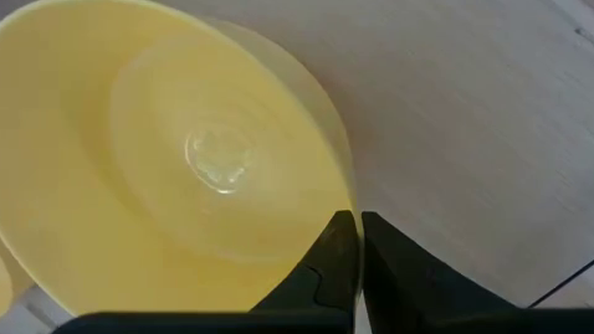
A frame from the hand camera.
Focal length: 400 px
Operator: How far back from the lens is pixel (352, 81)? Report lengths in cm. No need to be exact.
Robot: around 15 centimetres
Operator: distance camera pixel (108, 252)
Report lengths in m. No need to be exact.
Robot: around 0.15 metres
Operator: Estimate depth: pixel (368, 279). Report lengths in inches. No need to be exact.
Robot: around 4 inches
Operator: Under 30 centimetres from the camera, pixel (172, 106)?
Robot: yep
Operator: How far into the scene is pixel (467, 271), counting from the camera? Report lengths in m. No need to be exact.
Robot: around 0.16 metres
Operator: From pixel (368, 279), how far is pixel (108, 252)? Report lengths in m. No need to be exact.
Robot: around 0.11 metres
